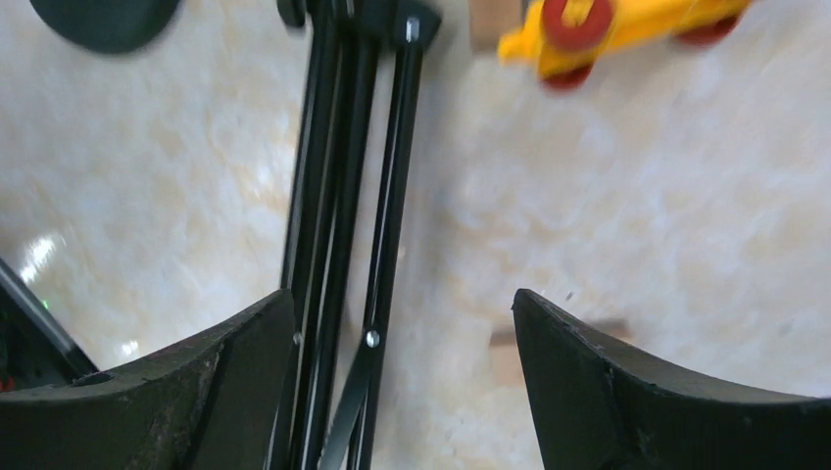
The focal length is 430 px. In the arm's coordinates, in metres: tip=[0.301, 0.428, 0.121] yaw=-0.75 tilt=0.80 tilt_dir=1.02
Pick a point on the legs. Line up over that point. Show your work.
Legs: pixel (338, 195)
Where the gripper would land: (442, 257)
Offset right in the image ≈ -0.044 m
Offset up in the image ≈ 0.036 m
Image right, in the arm's axes = (cos(yaw), sin(yaw)) = (cos(-0.75), sin(-0.75)) = (0.732, -0.682)
Image up, in the arm's axes = (-sin(yaw), cos(yaw)) = (0.682, 0.732)
Move = offset right × image right + offset up × image up = -0.044 × (0.732, -0.682) + 0.036 × (0.682, 0.732) = (-0.008, 0.056) m
Goal = tip + move = (0.301, 0.428) + (-0.008, 0.056) = (0.293, 0.484) m
Length of the move = √((-0.008)² + 0.056²) = 0.057 m
Lined up already (within 0.02 m)? 0.057 ≥ 0.02, so no
